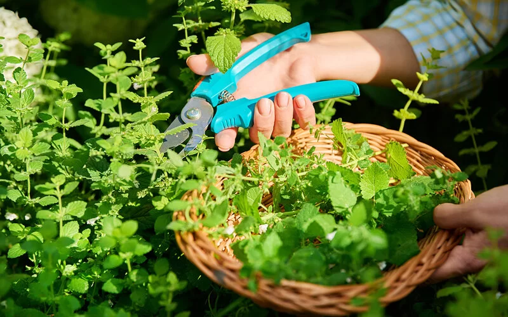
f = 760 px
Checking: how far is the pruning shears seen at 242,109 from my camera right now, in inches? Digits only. 28.4
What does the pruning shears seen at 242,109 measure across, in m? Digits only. 0.059
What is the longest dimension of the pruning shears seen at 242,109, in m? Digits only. 0.185
